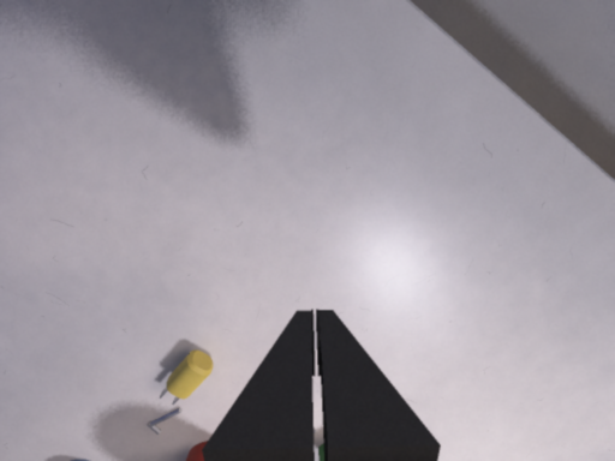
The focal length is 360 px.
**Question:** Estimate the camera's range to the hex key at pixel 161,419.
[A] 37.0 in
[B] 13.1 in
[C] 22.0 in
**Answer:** B

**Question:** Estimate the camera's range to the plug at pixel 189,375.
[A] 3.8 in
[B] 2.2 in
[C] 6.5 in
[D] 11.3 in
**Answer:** D

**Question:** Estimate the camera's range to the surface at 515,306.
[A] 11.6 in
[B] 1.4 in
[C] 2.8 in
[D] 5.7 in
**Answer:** A

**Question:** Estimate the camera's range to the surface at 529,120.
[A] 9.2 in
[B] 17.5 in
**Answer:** A

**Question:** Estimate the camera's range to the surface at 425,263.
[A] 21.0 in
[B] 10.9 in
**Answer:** B

